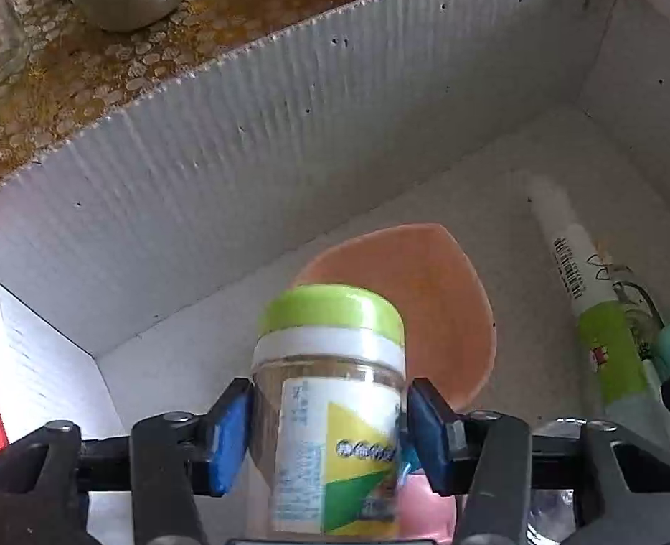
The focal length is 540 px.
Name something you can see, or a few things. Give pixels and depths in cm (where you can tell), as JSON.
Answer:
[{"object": "white corrugated box", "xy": [266, 143], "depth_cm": 16.8}, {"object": "green-capped clear plastic jar", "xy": [331, 402]}]

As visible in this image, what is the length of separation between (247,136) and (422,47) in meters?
0.067

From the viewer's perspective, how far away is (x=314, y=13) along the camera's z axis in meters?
0.309

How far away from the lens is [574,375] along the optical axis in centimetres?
19.4

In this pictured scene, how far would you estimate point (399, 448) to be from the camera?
125 mm

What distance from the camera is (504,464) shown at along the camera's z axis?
81mm

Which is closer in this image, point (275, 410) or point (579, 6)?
point (275, 410)

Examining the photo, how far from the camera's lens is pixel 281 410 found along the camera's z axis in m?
0.125

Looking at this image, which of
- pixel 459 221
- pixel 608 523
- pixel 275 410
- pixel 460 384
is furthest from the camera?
pixel 459 221

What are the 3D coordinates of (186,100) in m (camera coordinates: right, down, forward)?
(-0.041, -0.047, 0.139)

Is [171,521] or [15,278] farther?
[15,278]

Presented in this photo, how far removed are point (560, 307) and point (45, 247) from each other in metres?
0.192

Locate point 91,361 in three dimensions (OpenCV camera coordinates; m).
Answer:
(-0.100, 0.037, 0.204)

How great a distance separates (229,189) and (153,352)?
81 mm

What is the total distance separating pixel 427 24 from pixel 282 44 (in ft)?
0.172

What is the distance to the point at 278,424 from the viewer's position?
12.3cm

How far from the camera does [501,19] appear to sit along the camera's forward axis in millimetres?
176

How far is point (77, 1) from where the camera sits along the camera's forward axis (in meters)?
0.284
